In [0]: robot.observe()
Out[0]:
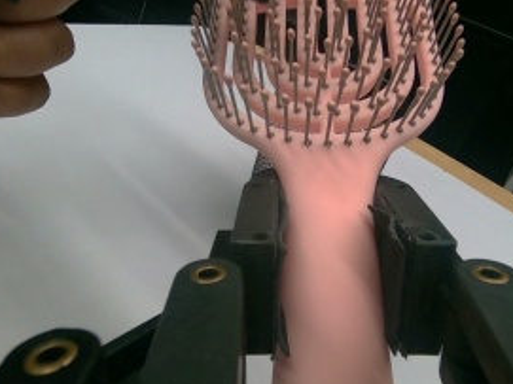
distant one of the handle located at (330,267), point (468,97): point (468,97)
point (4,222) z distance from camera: 9 inches
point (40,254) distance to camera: 8 inches
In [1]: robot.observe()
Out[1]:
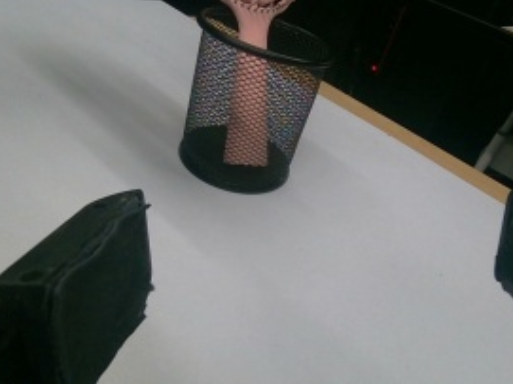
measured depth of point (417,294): 10 inches
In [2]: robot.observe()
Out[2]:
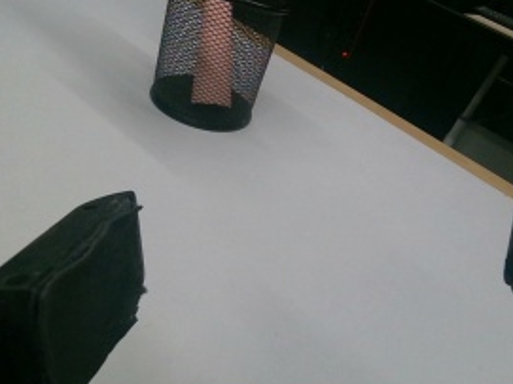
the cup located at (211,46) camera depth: 11 inches
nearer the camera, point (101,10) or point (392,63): point (101,10)
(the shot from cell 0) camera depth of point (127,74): 16 inches
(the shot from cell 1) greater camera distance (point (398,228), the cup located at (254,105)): point (398,228)
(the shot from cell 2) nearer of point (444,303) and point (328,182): point (444,303)
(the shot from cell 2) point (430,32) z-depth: 62 inches
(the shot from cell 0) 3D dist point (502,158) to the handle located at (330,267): 68 inches
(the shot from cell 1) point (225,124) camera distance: 10 inches
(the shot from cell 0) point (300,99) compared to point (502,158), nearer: point (300,99)
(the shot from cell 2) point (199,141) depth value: 12 inches
